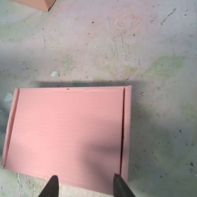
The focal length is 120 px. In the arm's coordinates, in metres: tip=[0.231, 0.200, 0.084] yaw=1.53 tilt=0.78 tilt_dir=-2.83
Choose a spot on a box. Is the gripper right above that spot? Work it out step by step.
Box: pixel (66, 129)
Where the gripper would land: (93, 172)
Error right in the image ≈ -0.030 m
Error up in the image ≈ 0.042 m
Image right, in the arm's axes = (cos(yaw), sin(yaw)) = (cos(1.53), sin(1.53)) = (0.041, 0.999)
Image up, in the arm's axes = (-sin(yaw), cos(yaw)) = (-0.999, 0.041)
Move = error right * image right + error up * image up = -0.030 * (0.041, 0.999) + 0.042 * (-0.999, 0.041) = (-0.043, -0.028) m
Target = tip + move = (0.231, 0.200) + (-0.043, -0.028) = (0.188, 0.172) m
Distance to move = sqrt((-0.043)^2 + (-0.028)^2) = 0.051 m
Lined up (within 0.02 m)? 0.051 >= 0.02, so no
